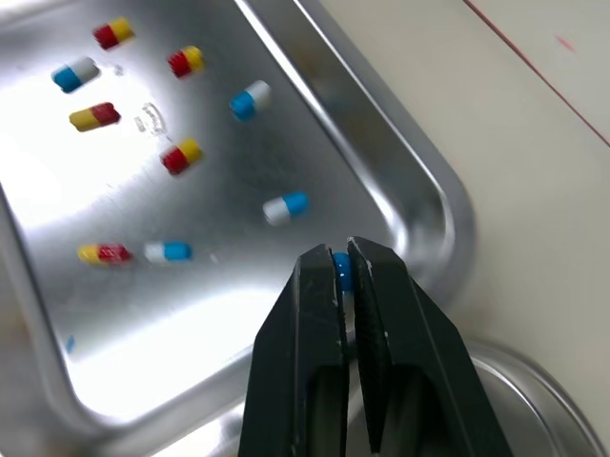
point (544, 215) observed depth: 17.7 cm
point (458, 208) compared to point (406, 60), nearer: point (458, 208)
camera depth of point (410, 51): 21.0 cm
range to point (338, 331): 6.4 cm
